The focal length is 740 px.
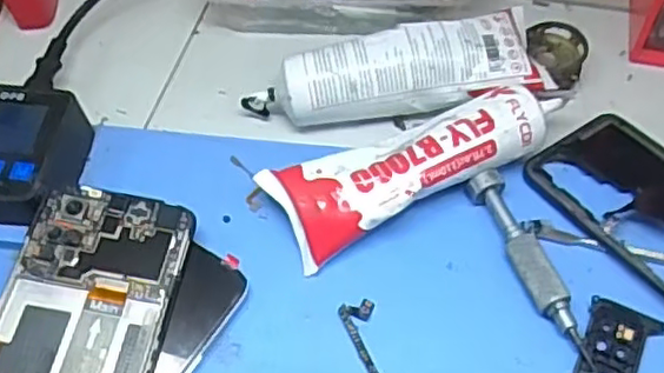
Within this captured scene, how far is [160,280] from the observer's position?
32.8 cm

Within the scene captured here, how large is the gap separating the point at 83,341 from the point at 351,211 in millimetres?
130

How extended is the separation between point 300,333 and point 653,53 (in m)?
0.270

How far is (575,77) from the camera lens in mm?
410

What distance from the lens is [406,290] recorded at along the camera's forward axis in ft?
1.127

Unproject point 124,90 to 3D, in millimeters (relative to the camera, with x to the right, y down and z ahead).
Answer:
(-121, -56, 431)

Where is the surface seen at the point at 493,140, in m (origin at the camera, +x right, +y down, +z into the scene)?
(0.078, -0.022, 0.355)

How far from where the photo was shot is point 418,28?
393mm

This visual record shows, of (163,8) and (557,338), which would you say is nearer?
(557,338)

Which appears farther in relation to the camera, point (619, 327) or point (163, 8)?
point (163, 8)

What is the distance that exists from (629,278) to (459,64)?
5.38 inches

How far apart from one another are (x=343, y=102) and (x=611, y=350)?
0.177 m

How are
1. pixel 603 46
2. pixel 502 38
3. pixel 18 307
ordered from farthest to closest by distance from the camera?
1. pixel 603 46
2. pixel 502 38
3. pixel 18 307

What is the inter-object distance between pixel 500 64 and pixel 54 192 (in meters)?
0.234

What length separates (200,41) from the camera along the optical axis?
0.452m

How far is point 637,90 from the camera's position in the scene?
0.419 metres

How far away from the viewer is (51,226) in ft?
1.103

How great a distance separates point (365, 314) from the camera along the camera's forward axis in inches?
13.23

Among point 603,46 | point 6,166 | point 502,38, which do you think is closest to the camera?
point 6,166

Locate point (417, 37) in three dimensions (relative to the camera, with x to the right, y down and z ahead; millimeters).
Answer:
(45, -79, 390)

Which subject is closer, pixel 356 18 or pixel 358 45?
pixel 358 45

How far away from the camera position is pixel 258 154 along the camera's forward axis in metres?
0.392

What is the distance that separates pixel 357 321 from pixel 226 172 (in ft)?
0.354
